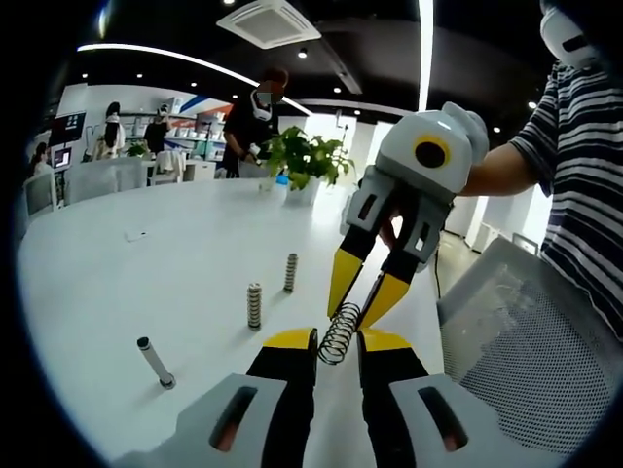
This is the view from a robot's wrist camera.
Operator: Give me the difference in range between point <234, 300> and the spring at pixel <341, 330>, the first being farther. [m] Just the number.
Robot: 0.11
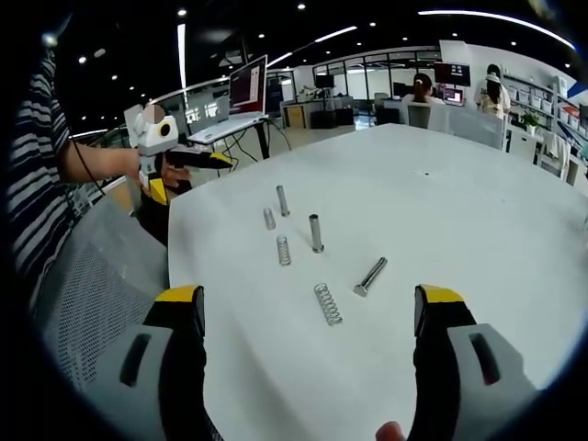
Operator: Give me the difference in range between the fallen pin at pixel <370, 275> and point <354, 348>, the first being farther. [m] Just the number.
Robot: 0.07
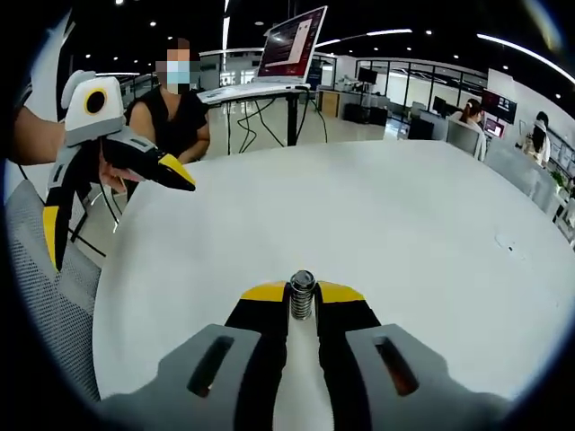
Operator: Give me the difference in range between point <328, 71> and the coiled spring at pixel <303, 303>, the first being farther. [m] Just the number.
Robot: 4.53
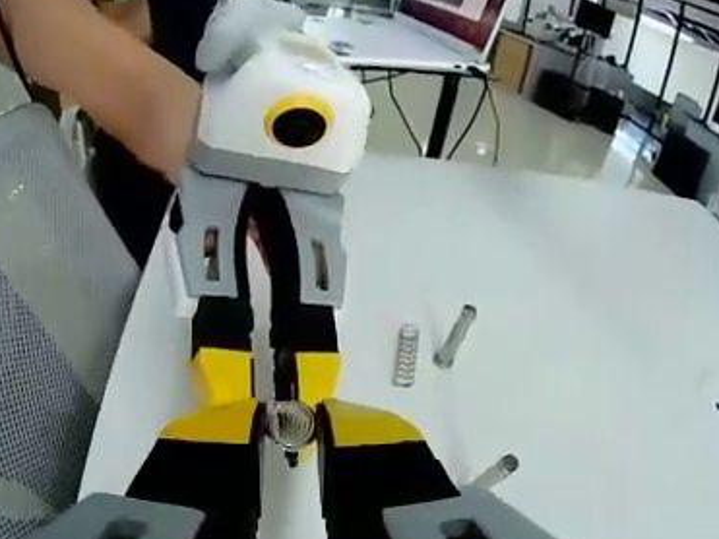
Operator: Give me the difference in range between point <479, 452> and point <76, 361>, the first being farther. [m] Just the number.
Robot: 0.04
